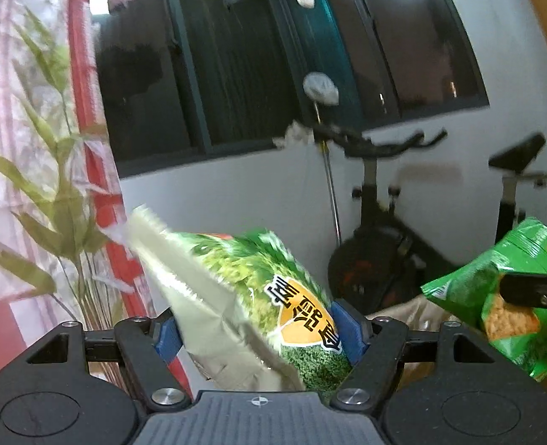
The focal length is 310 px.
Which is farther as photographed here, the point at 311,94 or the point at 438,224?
the point at 311,94

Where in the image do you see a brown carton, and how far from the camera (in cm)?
(406, 310), 29.3 cm

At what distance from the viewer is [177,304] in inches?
4.29

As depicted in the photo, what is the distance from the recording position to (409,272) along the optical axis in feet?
3.910

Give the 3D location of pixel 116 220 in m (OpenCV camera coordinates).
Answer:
(-0.344, -0.006, 0.631)

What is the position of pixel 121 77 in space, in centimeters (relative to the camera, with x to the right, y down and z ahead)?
(-61.9, -60.5, 108.9)

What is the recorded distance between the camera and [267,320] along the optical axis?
11.3cm

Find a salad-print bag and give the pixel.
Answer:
(251, 302)

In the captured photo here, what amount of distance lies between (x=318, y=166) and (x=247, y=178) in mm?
478

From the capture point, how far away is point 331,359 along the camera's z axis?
11.3 cm

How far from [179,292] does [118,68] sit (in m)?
1.322

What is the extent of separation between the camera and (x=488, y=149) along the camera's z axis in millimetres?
1047

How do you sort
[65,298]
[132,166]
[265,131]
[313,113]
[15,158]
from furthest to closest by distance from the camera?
[313,113] → [265,131] → [132,166] → [65,298] → [15,158]

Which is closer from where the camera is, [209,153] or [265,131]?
[209,153]

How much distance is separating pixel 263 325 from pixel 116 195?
0.649m

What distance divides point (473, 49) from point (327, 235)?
1165mm

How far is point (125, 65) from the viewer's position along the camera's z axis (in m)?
1.095

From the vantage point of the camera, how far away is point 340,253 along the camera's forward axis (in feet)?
4.622

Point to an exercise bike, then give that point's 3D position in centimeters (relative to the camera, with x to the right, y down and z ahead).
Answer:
[390, 213], at (46.7, -3.6, 120.0)

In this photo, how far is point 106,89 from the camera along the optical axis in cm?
104.5
